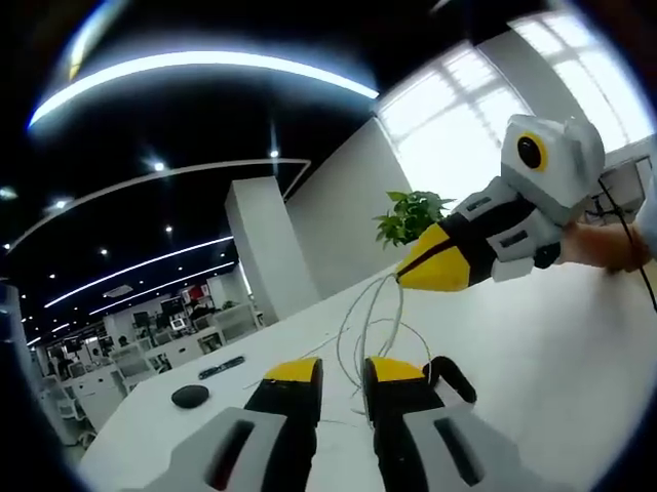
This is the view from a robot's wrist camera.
The surface at (x=182, y=356) sits 1.37 m from the camera.
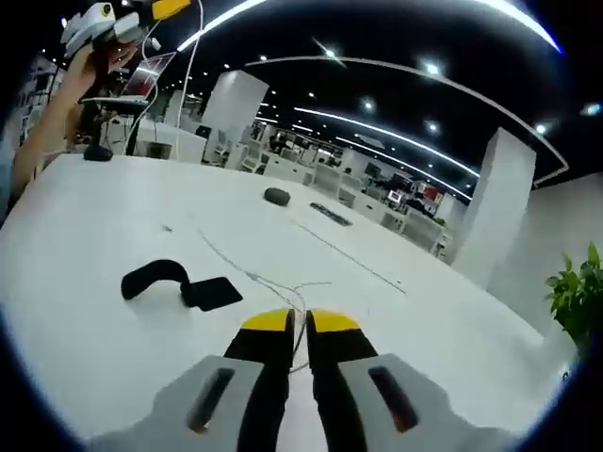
The unpeeled Velcro strap at (x=163, y=269) sits 0.12 m from the camera.
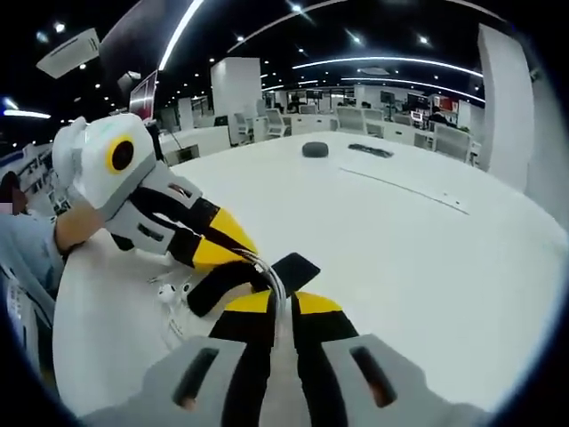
The surface at (x=328, y=326) sits 0.07 m from the camera.
